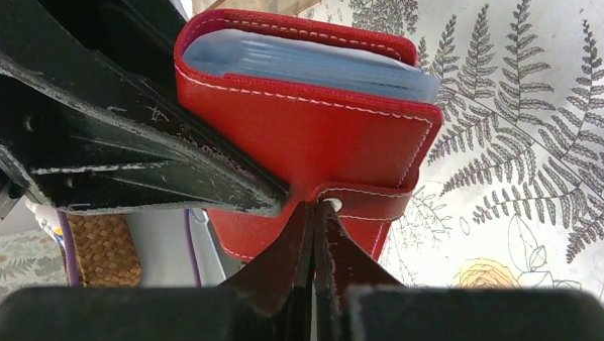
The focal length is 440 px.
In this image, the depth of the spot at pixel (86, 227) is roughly 67.1 cm.
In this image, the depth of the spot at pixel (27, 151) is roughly 13.3 cm.
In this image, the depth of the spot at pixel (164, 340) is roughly 3.2 cm.
